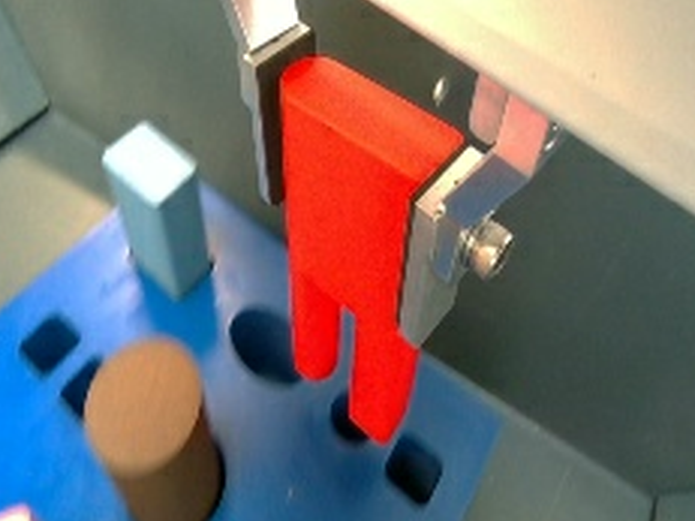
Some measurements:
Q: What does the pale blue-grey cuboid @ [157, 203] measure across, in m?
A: Approx. 0.042 m
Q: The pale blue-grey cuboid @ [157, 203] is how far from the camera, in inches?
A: Approx. 8.3 in
